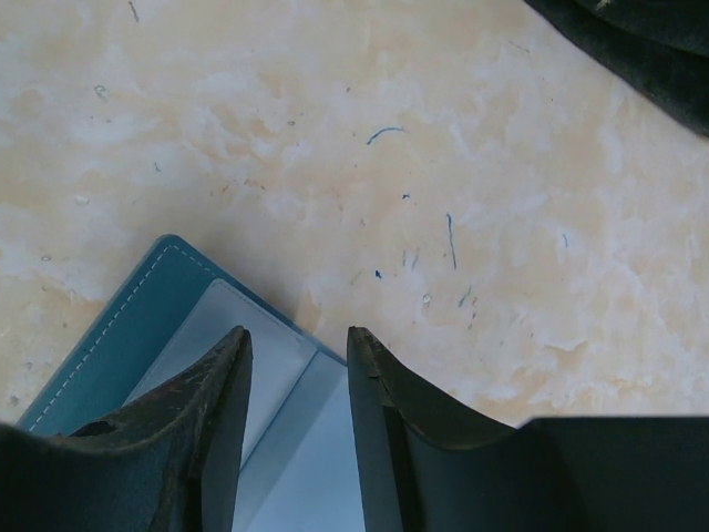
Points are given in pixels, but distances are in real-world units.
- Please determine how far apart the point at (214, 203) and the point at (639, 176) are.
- 22.4 cm
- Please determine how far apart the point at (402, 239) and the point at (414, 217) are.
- 1.1 cm
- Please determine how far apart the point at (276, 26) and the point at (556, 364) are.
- 19.9 cm
